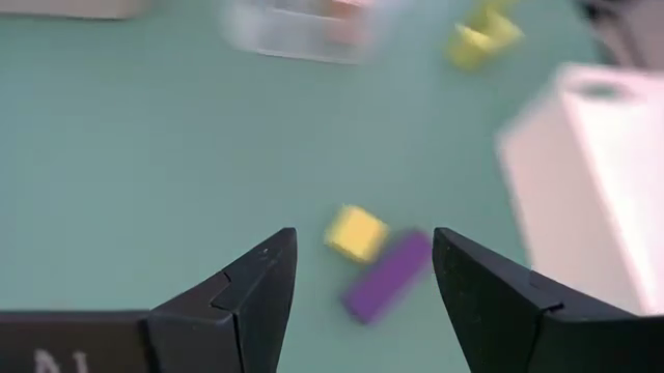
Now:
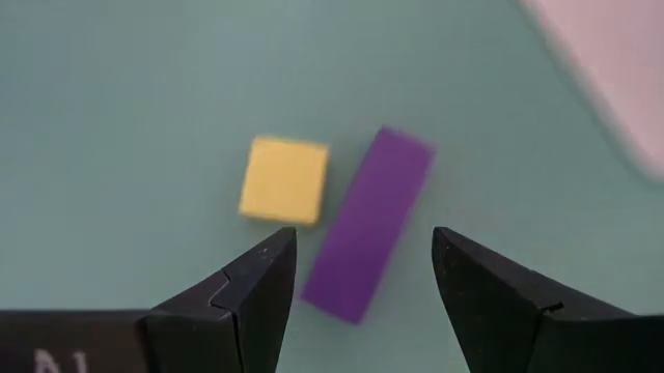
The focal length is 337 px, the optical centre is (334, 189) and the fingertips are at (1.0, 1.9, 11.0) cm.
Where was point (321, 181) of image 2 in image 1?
[374, 239]
